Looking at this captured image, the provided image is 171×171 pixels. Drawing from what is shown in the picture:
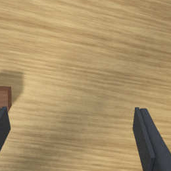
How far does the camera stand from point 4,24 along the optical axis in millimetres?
374

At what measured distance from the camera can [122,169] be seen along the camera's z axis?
46.1cm

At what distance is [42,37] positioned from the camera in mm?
386

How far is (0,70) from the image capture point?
38.8 centimetres

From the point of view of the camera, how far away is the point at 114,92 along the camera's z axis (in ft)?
1.39

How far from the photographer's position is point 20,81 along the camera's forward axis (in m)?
0.40

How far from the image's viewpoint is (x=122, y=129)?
1.449 feet

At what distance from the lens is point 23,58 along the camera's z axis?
38.9cm

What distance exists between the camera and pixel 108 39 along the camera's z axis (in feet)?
1.31
